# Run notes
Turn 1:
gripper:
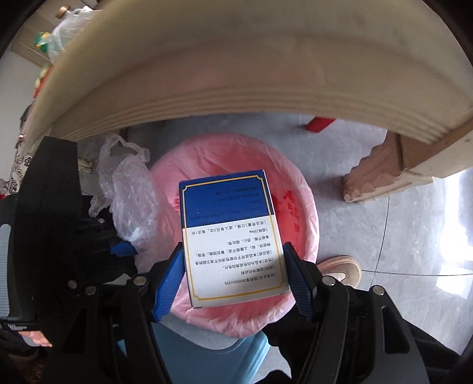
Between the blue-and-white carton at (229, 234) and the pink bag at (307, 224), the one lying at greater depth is the pink bag.
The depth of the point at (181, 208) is 11.6 cm.
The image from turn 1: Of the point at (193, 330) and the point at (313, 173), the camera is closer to the point at (193, 330).
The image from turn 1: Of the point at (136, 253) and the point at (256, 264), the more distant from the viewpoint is the point at (136, 253).
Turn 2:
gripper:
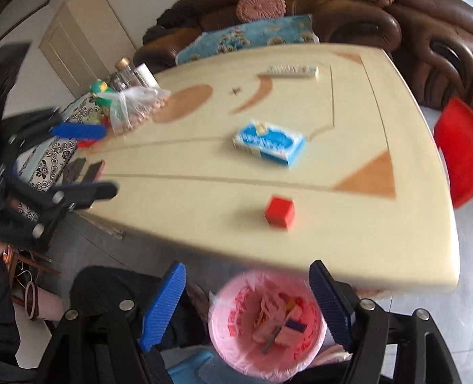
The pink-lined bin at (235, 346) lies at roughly 40.0 cm from the camera.
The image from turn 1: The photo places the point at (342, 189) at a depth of 40.3 cm.
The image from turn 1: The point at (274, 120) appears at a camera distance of 48.2 cm.
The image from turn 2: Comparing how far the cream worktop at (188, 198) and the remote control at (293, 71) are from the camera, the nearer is the cream worktop.
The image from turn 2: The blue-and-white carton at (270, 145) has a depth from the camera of 32.7 cm.
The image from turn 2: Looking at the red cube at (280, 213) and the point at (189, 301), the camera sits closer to the red cube at (280, 213).
